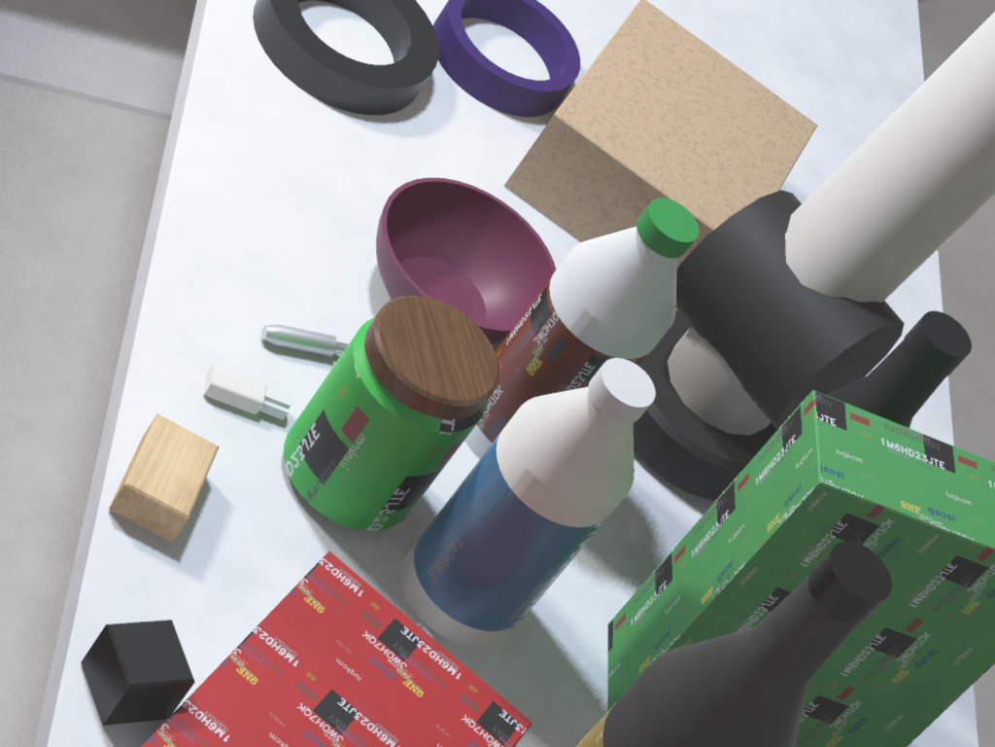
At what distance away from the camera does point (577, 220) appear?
1.69m

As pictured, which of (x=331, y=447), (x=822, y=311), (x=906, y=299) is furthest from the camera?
(x=906, y=299)

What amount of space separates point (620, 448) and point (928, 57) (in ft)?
7.35

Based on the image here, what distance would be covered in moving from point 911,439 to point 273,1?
1.676 feet

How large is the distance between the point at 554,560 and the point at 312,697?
0.470 feet

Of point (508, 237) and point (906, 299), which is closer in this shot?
point (508, 237)

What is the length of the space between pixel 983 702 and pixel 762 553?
4.848 feet

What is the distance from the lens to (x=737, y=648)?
3.893ft

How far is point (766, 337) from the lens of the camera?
5.014ft

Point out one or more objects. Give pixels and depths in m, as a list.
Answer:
- bottle (592, 314): 1.451 m

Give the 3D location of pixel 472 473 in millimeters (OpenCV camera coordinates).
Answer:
(-12, 50, 1403)

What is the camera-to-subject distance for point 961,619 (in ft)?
4.56

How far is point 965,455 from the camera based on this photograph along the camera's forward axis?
1389 millimetres

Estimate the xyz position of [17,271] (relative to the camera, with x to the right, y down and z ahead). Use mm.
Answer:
(-433, -92, 2517)

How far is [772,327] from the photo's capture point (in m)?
1.52

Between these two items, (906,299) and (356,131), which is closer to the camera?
(356,131)

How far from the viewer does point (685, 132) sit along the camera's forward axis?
1705 millimetres

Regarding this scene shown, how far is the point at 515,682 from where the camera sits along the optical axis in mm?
1440
